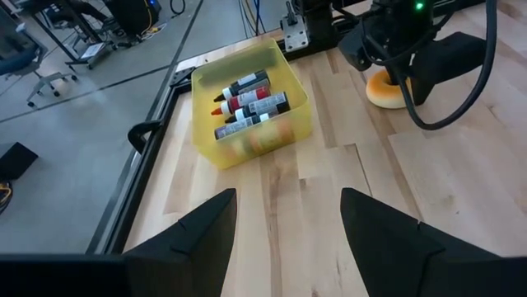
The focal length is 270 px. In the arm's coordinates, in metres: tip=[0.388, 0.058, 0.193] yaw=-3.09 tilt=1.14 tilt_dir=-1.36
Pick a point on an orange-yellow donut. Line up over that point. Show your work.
Orange-yellow donut: pixel (383, 93)
Going straight down, the gripper lands: below the image
Offset right in the image ≈ 0.111 m
Offset up in the image ≈ 0.271 m
Image right, in the arm's axes = (cos(yaw), sin(yaw)) = (cos(-3.09), sin(-3.09)) = (-0.999, -0.052)
Image up, in the arm's axes = (-sin(yaw), cos(yaw)) = (0.052, -0.999)
Move = offset right * image right + offset up * image up = 0.111 * (-0.999, -0.052) + 0.271 * (0.052, -0.999) = (-0.097, -0.277) m
New position = tip + move = (0.388, 0.058) + (-0.097, -0.277) = (0.291, -0.219) m
Length of the move = sqrt((-0.097)^2 + (-0.277)^2) = 0.293 m
Lined up before moving (within 0.02 m)? 0.293 >= 0.02, so no
